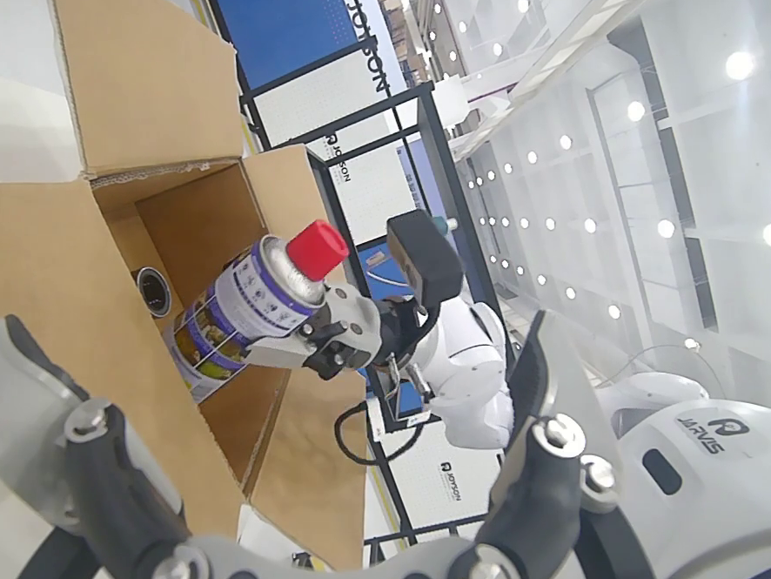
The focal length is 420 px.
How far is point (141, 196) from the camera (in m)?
0.484
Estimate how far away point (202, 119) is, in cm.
36.3
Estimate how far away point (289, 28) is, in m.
2.883
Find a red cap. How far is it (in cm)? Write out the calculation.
Position in the image: (315, 252)
Endpoints: (297, 267), (338, 232)
Apparent size = √((338 − 297)² + (267 − 232)²) = 54 px
Real size ≈ 3.6 cm
Depth = focal length × real size / apparent size = 420 × 3.6 / 54 = 28.0 cm
